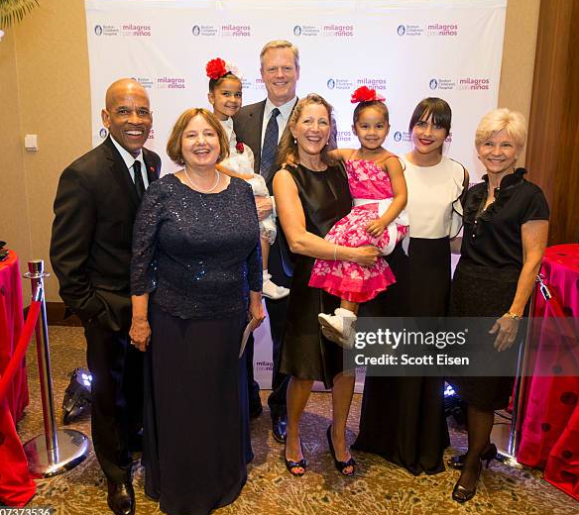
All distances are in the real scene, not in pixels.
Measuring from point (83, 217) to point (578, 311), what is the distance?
89.9 inches

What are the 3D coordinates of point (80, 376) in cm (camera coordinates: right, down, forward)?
(-134, 77, 329)

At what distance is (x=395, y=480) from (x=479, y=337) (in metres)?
0.86

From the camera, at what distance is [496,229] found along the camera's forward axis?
2.22 metres

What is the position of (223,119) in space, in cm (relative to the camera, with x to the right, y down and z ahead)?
(-38, -79, 294)

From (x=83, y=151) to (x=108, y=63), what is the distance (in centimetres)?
87

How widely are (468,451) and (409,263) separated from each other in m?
0.95

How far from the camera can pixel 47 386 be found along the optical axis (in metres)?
2.65

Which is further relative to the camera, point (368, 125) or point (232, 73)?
point (232, 73)

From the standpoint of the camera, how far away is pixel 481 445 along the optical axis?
8.01ft

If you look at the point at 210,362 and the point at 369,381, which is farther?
the point at 369,381

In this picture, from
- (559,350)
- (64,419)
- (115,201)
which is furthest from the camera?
(64,419)

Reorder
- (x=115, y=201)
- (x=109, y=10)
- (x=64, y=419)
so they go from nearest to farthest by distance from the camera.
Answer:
(x=115, y=201), (x=64, y=419), (x=109, y=10)

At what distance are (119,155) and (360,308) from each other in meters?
1.29

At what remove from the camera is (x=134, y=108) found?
2.12m

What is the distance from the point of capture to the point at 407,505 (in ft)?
7.83

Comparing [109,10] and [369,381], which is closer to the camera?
[369,381]

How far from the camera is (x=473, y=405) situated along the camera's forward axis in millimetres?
2381

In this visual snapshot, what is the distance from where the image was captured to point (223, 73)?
286cm

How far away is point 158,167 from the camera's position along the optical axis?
250 cm

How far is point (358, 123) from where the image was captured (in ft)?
7.91

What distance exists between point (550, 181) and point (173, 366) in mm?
3030

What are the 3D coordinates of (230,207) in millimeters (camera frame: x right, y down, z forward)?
(-240, -204, 2087)
